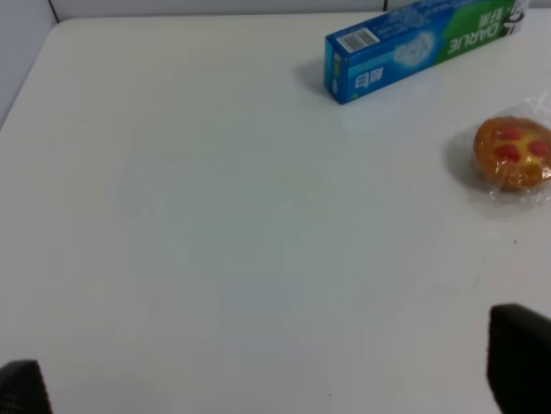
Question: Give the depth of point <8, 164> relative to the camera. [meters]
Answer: About 0.521 meters from the camera.

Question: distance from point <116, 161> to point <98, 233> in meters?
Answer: About 0.087 meters.

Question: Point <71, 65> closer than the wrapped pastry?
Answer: no

